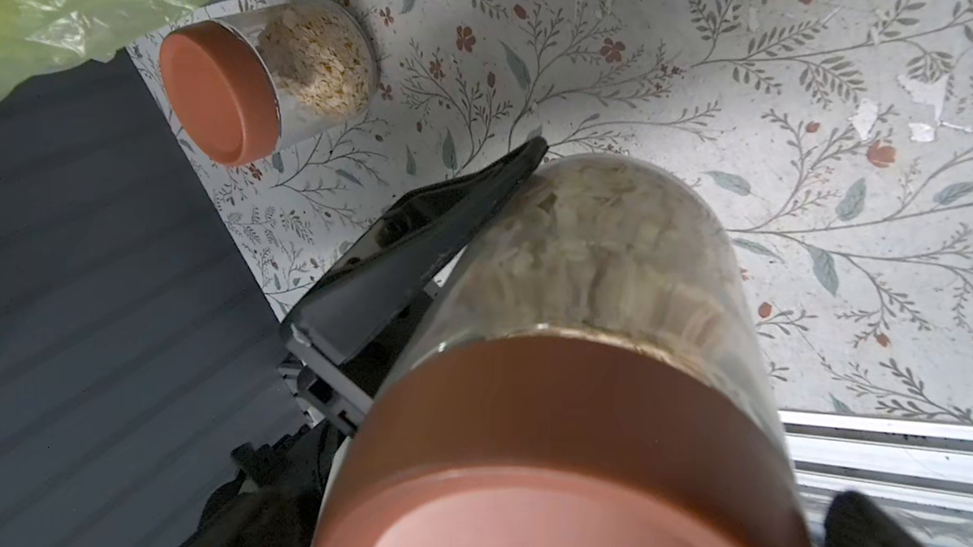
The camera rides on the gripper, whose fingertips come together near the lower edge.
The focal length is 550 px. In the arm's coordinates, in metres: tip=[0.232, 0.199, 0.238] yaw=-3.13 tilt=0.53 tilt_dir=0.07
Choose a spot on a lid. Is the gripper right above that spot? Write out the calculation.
Lid: pixel (222, 96)
Spot straight below the gripper: (566, 523)
Error right in the picture: about -0.306 m
Error up in the picture: about -0.008 m, ignoring height (the point only appears above the landing spot because of the viewpoint)
Picture right, in the arm's axes = (cos(yaw), sin(yaw)) = (cos(-3.13), sin(-3.13)) = (-1.000, -0.012)
Picture up, in the arm's axes = (-sin(yaw), cos(yaw)) = (0.012, -1.000)
Move = error right * picture right + error up * picture up = -0.306 * (-1.000, -0.012) + (-0.008) * (0.012, -1.000) = (0.306, 0.012) m
Goal = tip + move = (0.232, 0.199) + (0.306, 0.012) = (0.538, 0.211) m
Distance to move = sqrt(0.306^2 + 0.012^2) = 0.306 m
Lined up (within 0.02 m)? 0.306 >= 0.02, so no
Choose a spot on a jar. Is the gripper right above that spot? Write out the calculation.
Jar: pixel (270, 73)
Spot straight below the gripper: (566, 523)
Error right in the picture: about -0.294 m
Error up in the picture: about 0.000 m
Picture right, in the arm's axes = (cos(yaw), sin(yaw)) = (cos(-3.13), sin(-3.13)) = (-1.000, -0.012)
Picture up, in the arm's axes = (-sin(yaw), cos(yaw)) = (0.012, -1.000)
Move = error right * picture right + error up * picture up = -0.294 * (-1.000, -0.012) + 0.000 * (0.012, -1.000) = (0.294, 0.004) m
Goal = tip + move = (0.232, 0.199) + (0.294, 0.004) = (0.526, 0.203) m
Distance to move = sqrt(0.294^2 + 0.004^2) = 0.294 m
Lined up (within 0.02 m)? 0.294 >= 0.02, so no
